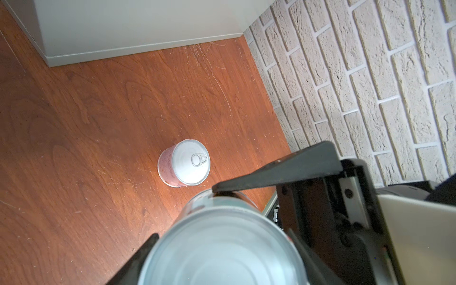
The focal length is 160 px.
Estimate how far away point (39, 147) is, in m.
0.202
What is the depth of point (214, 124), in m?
0.409
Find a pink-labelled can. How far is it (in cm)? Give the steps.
Position in the image: (183, 163)
Opposite edges: (181, 141), (186, 185)
Size in the image = sqrt((186 - 181)**2 + (185 - 141)**2) = 44 px
Real size ~ 6.9 cm
Distance = focal length * real size / size in the image = 160 * 6.9 / 44 = 25.1 cm
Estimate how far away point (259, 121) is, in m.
0.552
